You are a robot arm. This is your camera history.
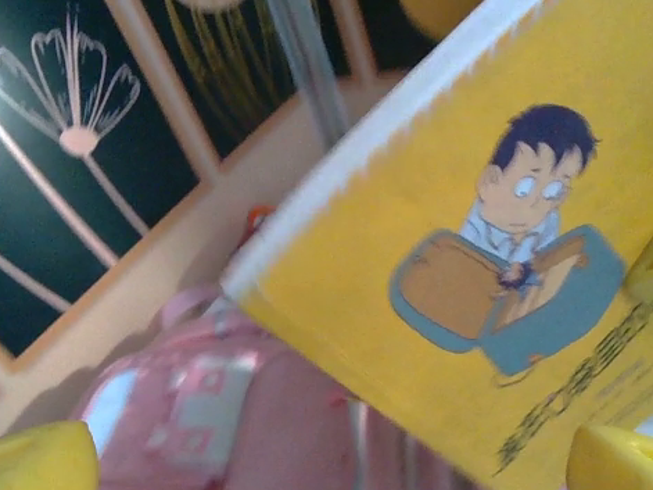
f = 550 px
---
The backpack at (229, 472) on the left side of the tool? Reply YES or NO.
YES
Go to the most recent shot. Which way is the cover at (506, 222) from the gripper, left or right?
Right
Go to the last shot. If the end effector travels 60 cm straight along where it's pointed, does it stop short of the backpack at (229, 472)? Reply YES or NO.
NO
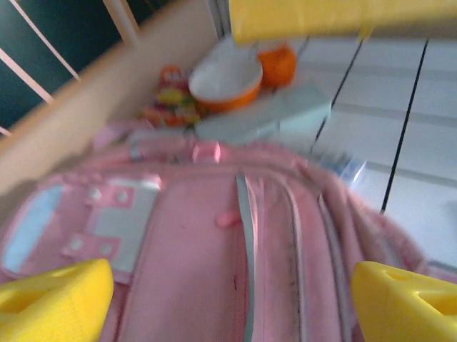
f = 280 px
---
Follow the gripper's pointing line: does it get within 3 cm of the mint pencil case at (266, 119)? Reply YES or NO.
NO
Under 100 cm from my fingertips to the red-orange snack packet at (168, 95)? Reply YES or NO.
YES
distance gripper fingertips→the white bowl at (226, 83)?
Approx. 42.1 cm
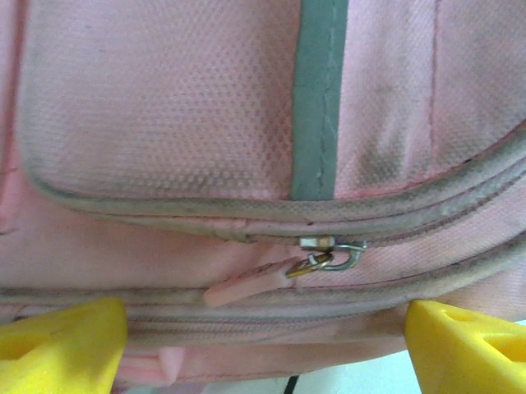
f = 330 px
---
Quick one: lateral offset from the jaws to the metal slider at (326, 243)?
1.5 cm right
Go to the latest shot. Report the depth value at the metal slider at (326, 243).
Approx. 8.0 cm
